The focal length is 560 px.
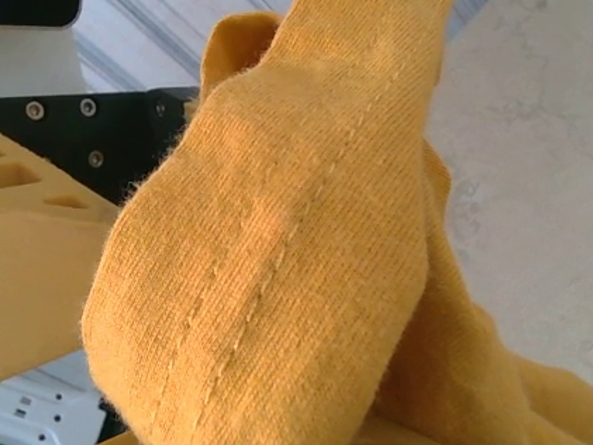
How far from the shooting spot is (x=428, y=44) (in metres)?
0.069

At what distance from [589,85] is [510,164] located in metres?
0.099

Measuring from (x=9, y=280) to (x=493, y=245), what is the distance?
46.7 cm

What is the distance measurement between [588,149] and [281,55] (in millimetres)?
483

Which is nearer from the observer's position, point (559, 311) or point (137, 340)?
point (137, 340)

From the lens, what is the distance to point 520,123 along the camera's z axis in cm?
55.4

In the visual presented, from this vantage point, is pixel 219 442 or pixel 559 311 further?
pixel 559 311

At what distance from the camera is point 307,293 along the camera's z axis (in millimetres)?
62

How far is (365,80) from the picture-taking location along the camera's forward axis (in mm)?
66

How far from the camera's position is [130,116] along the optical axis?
0.163m

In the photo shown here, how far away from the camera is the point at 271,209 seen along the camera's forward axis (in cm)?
6.5

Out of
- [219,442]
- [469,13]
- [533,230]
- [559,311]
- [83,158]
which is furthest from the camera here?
[469,13]

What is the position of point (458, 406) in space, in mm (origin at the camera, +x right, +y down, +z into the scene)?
(24, 27, 83)

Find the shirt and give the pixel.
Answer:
[282,285]

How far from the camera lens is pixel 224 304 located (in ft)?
0.205

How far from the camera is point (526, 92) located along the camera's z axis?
571 mm

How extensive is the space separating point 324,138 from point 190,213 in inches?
0.71

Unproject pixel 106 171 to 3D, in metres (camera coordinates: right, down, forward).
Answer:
(-0.055, -0.015, 0.158)
